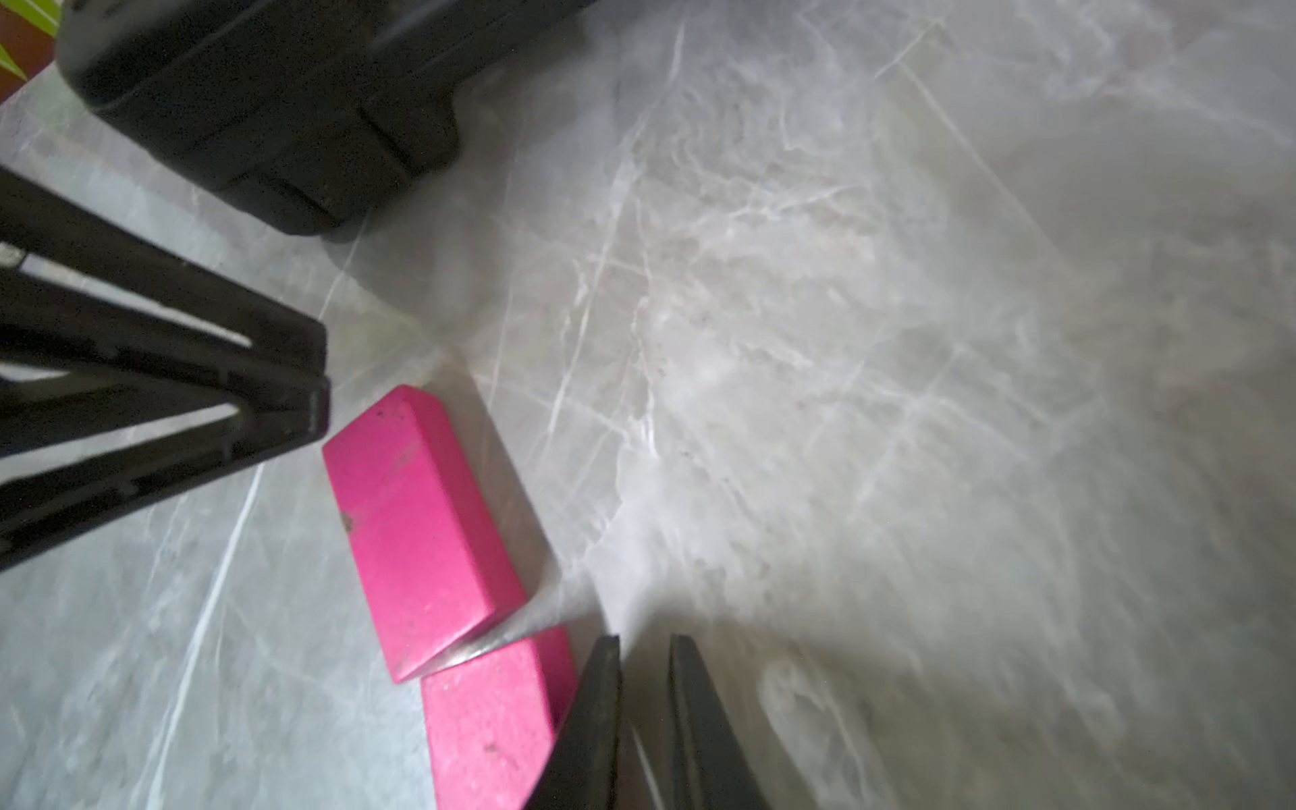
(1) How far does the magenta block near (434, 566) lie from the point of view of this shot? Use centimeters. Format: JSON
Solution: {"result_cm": 10.3}
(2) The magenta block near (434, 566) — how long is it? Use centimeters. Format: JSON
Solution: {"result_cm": 5.9}
